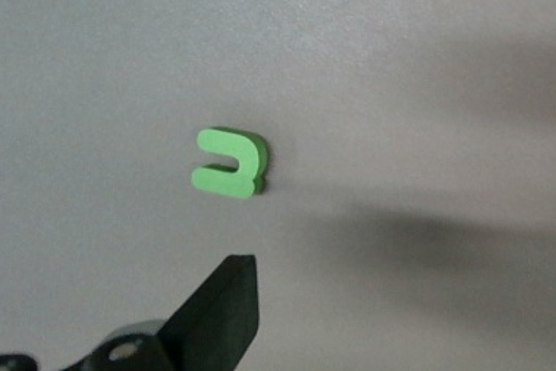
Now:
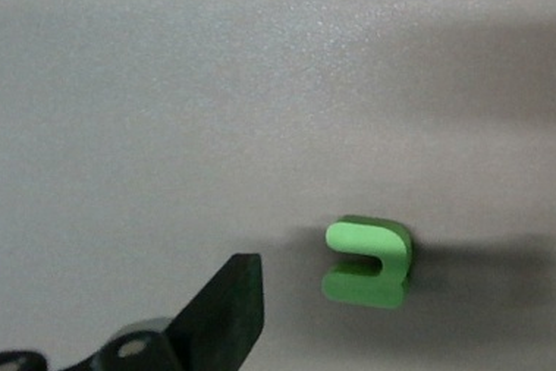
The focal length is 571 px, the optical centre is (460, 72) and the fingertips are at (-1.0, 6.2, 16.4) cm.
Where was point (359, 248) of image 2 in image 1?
[223, 149]
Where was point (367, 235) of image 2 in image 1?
[229, 140]
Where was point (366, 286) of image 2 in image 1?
[224, 179]
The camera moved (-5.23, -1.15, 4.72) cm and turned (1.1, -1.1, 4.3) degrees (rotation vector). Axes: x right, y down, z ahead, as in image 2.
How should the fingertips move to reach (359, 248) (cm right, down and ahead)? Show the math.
In image 1: (223, 149)
Lens distortion: small
With the camera's turn undone = (223, 149) rotated by (-1.1, 1.1, -4.3) degrees = (242, 177)
Parallax in x = 242 - 359 = -117 px
Pixels from centre = 242 - 460 = -218 px
Depth = (focal length * move right - pixels from centre * move ahead) / parallax = (571 * (-5.23) - (-218) * 4.72) / (-117) = (-2986.33 - (-1028.96)) / (-117) = -1957.37 / (-117) = 16.7 cm
Right of the camera = (x - centre x) * depth / focal length = (359 - 460) * 16.7 / 571 = -3.0 cm
Down from the camera = (y - centre y) * depth / focal length = (248 - 72) * 16.7 / 571 = 5.1 cm
From the fingertips = (right, down, depth) - fingertips = (-3.0, 5.1, 16.7) - (-1.0, 6.2, 16.4) = (-2.0, -1.1, 0.3) cm
Between the fingers? maybe
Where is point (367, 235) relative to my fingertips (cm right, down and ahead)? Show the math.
In image 1: (229, 140)
Lens distortion: small
With the camera's turn undone = (229, 140) rotated by (-1.1, 1.1, -4.3) degrees = (247, 167)
Parallax in x = 247 - 367 = -120 px
Pixels from centre = 247 - 460 = -213 px
Depth = (focal length * move right - pixels from centre * move ahead) / parallax = (571 * (-5.23) - (-213) * 4.72) / (-120) = (-2986.33 - (-1005.36)) / (-120) = -1980.97 / (-120) = 16.5 cm
Right of the camera = (x - centre x) * depth / focal length = (367 - 460) * 16.5 / 571 = -2.7 cm
Down from the camera = (y - centre y) * depth / focal length = (235 - 72) * 16.5 / 571 = 4.7 cm
From the fingertips = (right, down, depth) - fingertips = (-2.7, 4.7, 16.5) - (-1.0, 6.2, 16.4) = (-1.7, -1.5, 0.1) cm
Between the fingers? maybe
